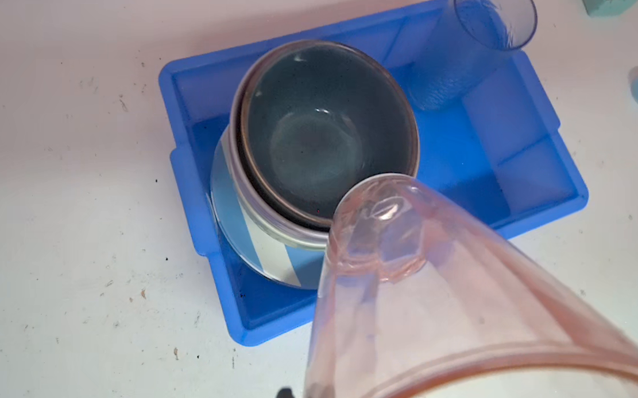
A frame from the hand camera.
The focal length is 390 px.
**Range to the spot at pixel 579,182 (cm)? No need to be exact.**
39 centimeters.

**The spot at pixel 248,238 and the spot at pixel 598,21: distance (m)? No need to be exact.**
0.60 meters.

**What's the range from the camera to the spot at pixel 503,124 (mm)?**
450 millimeters.

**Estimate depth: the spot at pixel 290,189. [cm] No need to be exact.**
33 centimeters.

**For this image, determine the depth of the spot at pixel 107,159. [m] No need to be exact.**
0.41 meters.

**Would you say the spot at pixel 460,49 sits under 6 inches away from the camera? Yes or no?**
No.

